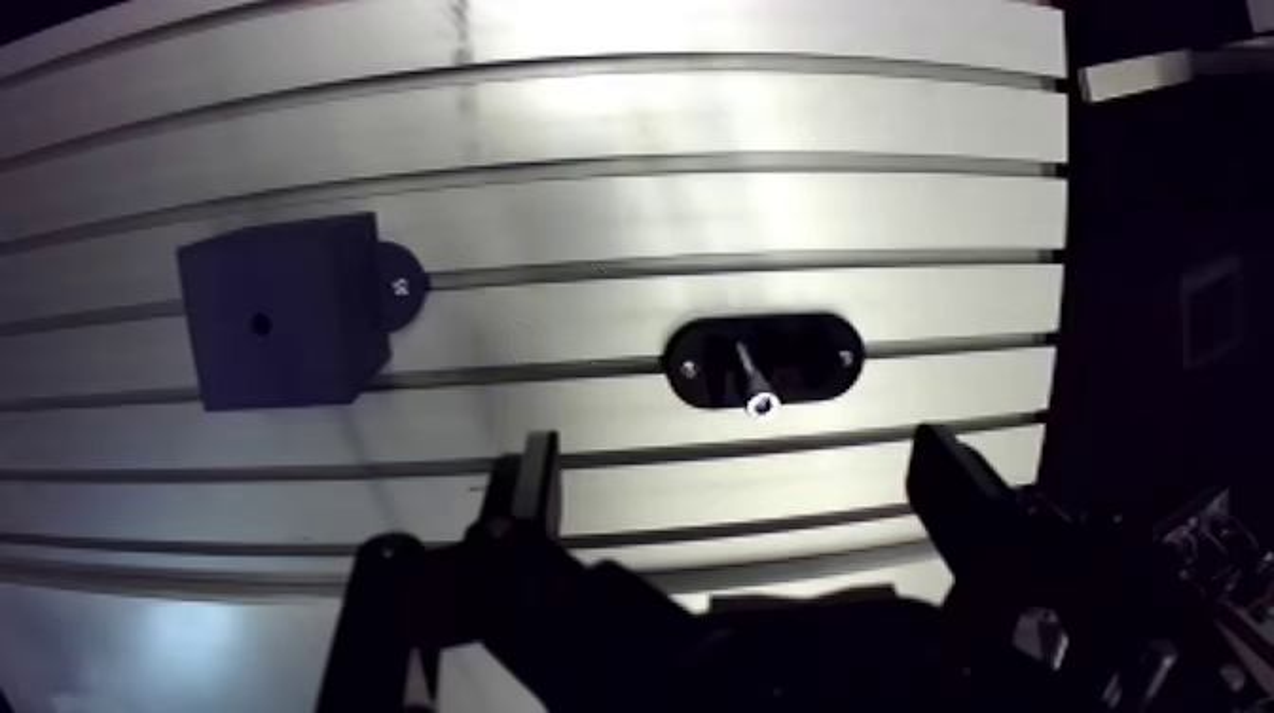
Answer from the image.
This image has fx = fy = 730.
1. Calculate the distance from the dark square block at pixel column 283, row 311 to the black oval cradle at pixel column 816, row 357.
Looks like 24.3 cm.
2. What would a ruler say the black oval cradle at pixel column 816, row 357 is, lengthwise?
Best guess, 10.5 cm.
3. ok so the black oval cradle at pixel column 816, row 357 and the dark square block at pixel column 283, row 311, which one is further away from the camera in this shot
The more distant is the black oval cradle.
